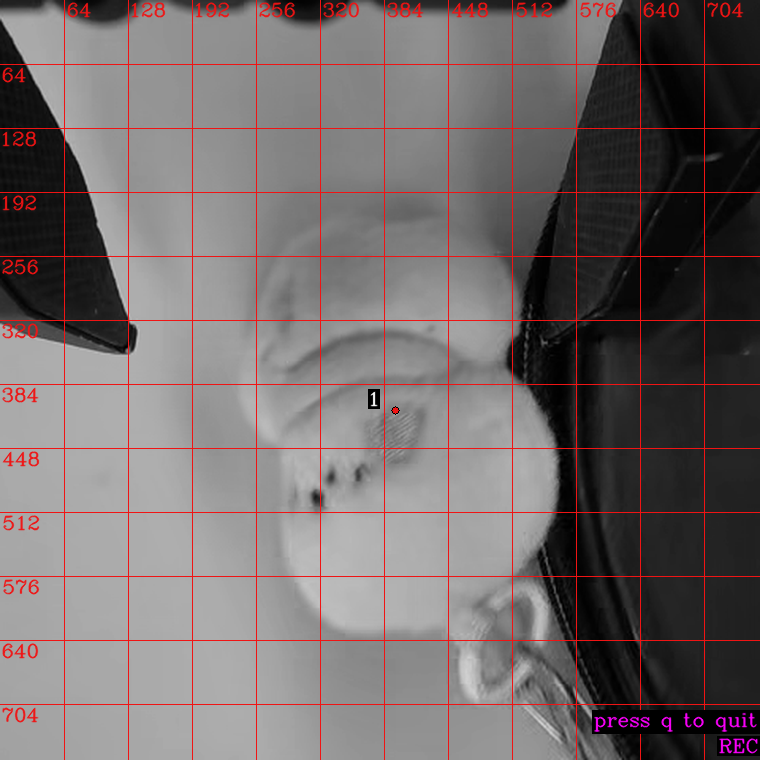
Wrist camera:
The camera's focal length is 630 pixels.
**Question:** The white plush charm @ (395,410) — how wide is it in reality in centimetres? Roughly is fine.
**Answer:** 4 cm

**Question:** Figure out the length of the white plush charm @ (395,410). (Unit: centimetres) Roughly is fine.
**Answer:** 7 cm

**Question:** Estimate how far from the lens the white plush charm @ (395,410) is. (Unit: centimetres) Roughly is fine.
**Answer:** 9 cm

